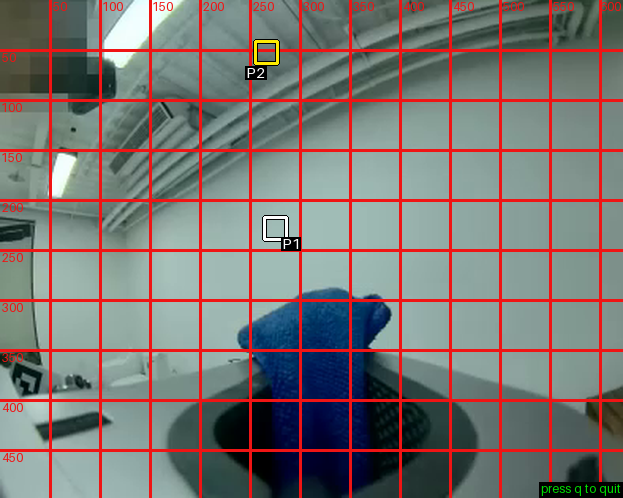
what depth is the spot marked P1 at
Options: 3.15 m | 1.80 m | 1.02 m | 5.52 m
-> 1.80 m
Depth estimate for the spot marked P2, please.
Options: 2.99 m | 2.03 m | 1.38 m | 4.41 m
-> 1.38 m
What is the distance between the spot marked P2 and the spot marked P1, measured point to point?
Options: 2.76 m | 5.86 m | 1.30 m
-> 1.30 m
